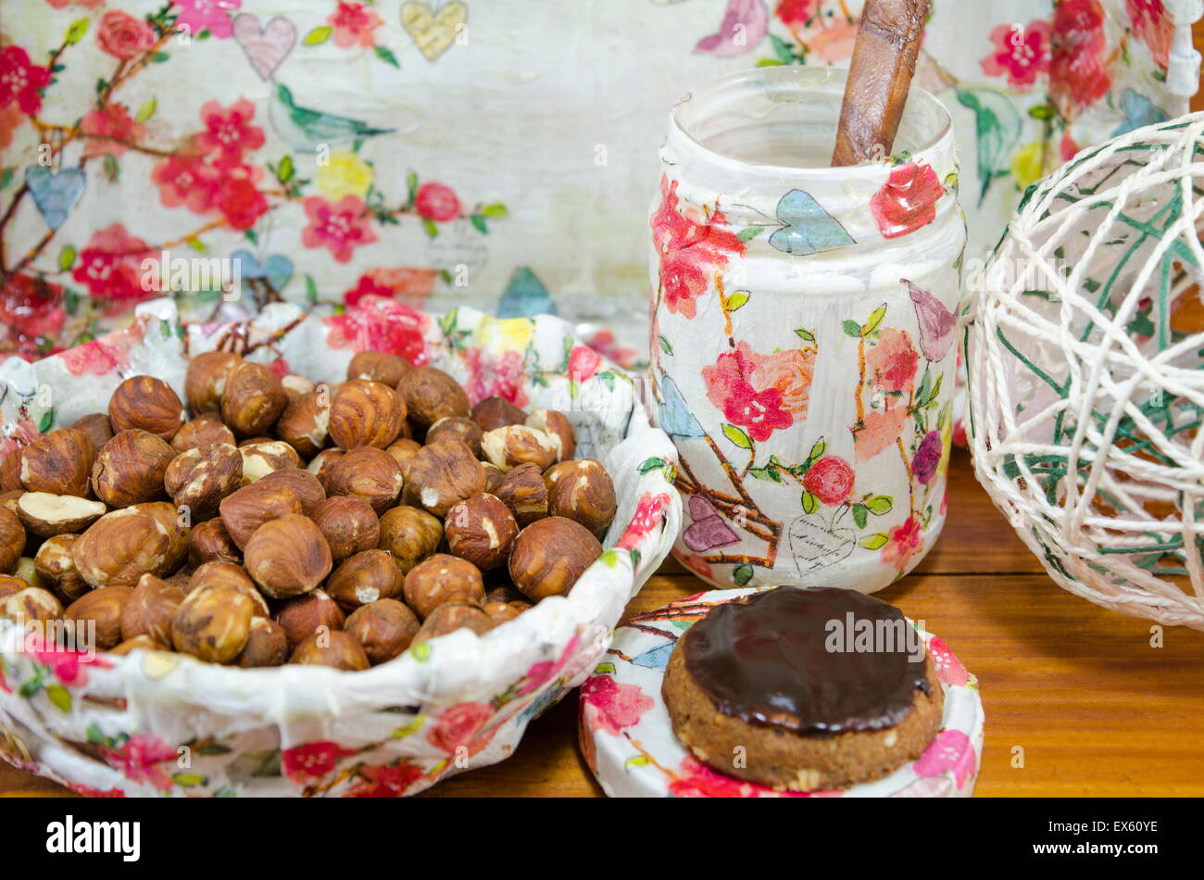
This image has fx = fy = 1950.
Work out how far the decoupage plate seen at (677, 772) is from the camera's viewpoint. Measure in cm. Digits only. 40.5
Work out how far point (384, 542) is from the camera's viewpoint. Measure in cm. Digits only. 43.5
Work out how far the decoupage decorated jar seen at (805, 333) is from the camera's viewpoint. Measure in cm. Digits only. 43.6
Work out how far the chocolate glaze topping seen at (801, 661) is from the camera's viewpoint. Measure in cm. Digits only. 40.6
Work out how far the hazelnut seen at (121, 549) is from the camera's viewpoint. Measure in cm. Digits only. 41.9
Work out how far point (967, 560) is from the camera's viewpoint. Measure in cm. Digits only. 49.5
